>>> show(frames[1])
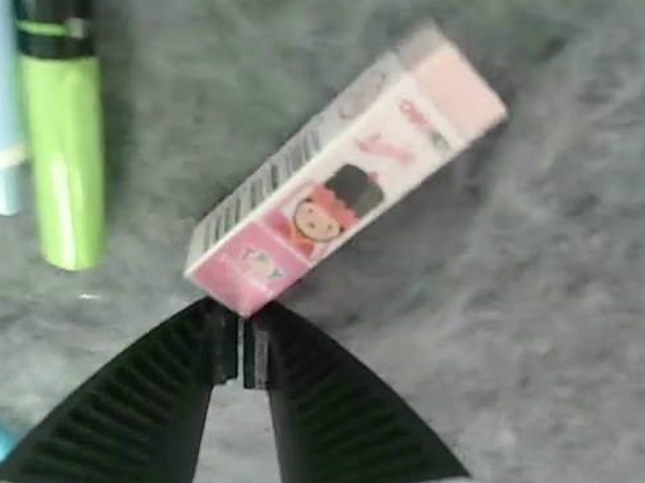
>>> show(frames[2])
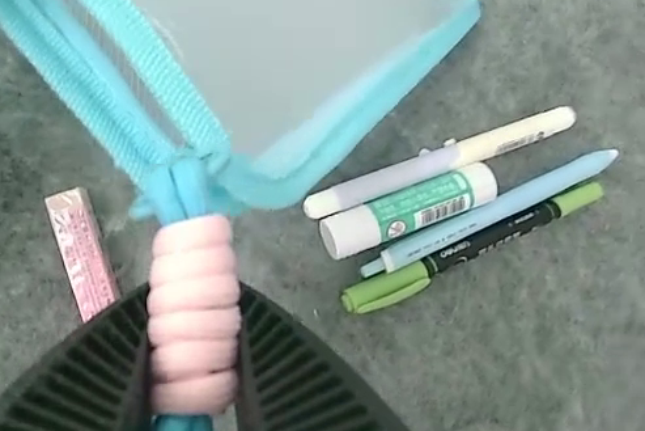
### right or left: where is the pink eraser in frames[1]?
right

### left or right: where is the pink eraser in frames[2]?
left

